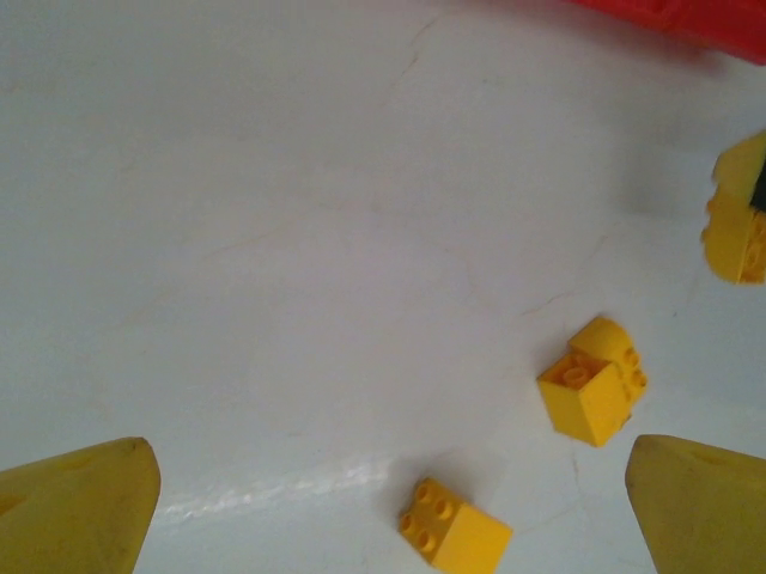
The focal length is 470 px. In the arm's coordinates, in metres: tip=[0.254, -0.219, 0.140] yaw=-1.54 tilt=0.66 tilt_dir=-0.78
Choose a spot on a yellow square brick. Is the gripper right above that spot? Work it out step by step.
Yellow square brick: pixel (459, 538)
Spot straight below the gripper: (251, 366)
Error right in the image: about 0.085 m
Error up in the image: about -0.084 m
Image right, in the arm's axes = (cos(yaw), sin(yaw)) = (cos(-1.54), sin(-1.54)) = (0.031, -1.000)
Image up, in the arm's axes = (-sin(yaw), cos(yaw)) = (1.000, 0.031)
Move = error right * image right + error up * image up = 0.085 * (0.031, -1.000) + (-0.084) * (1.000, 0.031) = (-0.081, -0.088) m
Target = tip + move = (0.254, -0.219) + (-0.081, -0.088) = (0.173, -0.307) m
Distance to move = sqrt((-0.081)^2 + (-0.088)^2) = 0.120 m
Lined up (within 0.02 m)? 0.120 >= 0.02, so no
